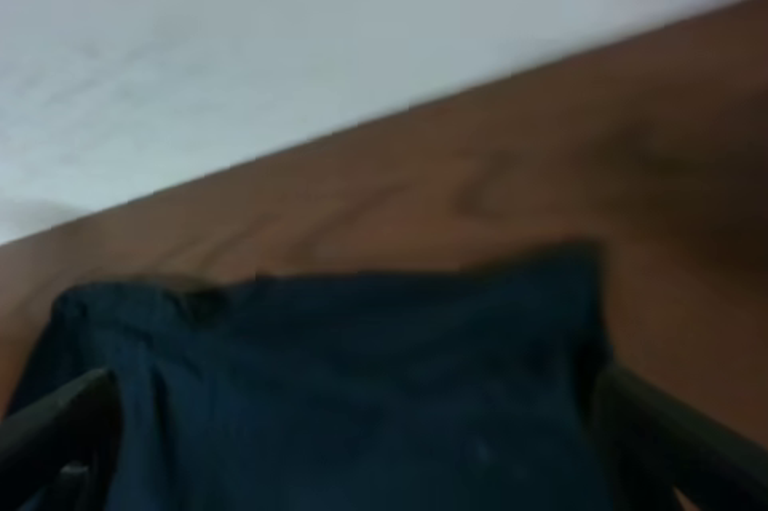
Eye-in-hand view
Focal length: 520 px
Query: The clothes @ x=358, y=368: how far in front of the fingers, along the direction the hand points in metres?
Result: 0.185
Query: Estimate how far the clothes @ x=358, y=368 sits to the left or right of the gripper tips. Report lengths in metres.
Result: right 0.002
